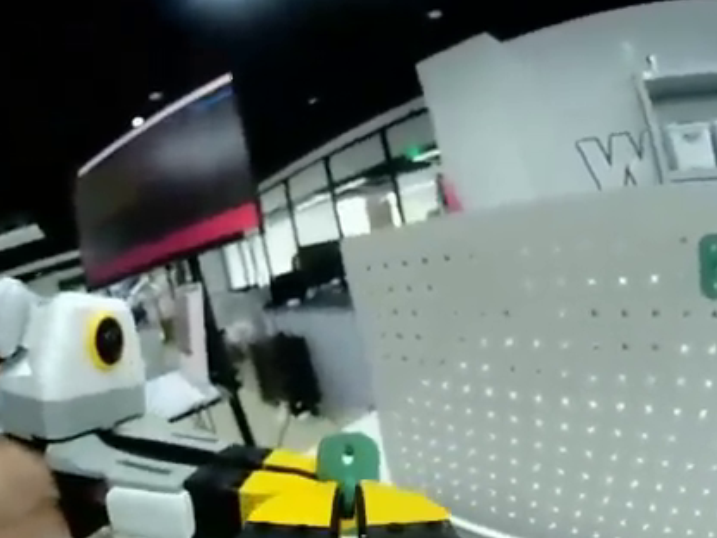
depth check: the point at 436,487 vs the point at 524,283, which is farther
Answer in a sentence. The point at 436,487 is the more distant one.
Any idea how far the point at 524,283 is from the green hook located at 345,459? (Unit: m) No need to be exact. Answer in a sentence. That's roughly 0.2 m.
I'd like the distance from the camera to the point at 616,423. (Unit: m) No need to be exact. Tell me briefly. 0.2 m, roughly.
Of the point at 381,143 and the green hook located at 345,459, is the latter farther from the camera? No.
